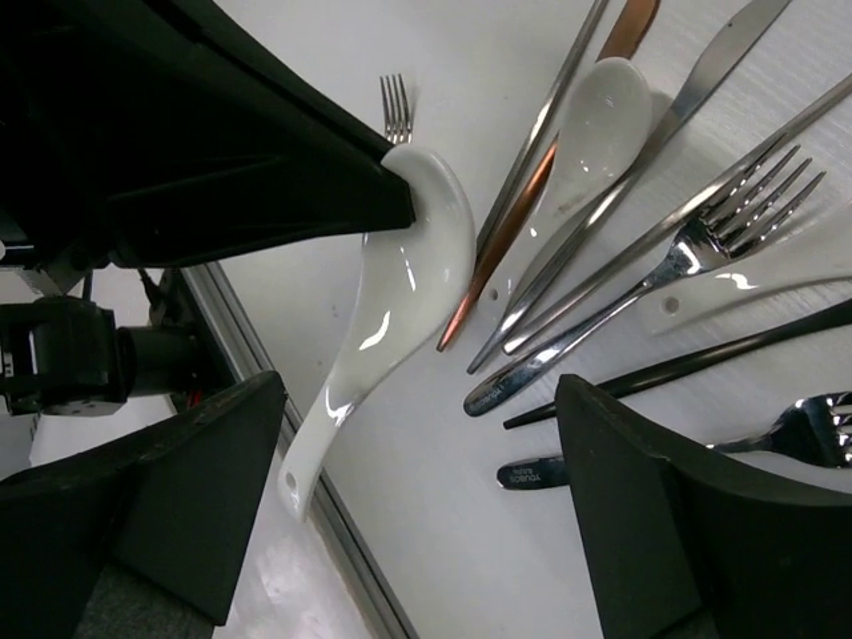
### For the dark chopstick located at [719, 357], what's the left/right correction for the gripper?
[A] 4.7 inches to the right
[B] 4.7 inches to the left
A

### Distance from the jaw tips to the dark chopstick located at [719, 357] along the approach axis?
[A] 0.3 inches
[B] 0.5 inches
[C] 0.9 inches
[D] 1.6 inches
D

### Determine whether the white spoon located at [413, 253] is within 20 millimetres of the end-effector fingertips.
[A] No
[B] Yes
A

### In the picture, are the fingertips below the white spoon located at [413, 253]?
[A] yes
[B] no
A

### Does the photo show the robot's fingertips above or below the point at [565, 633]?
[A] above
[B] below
A

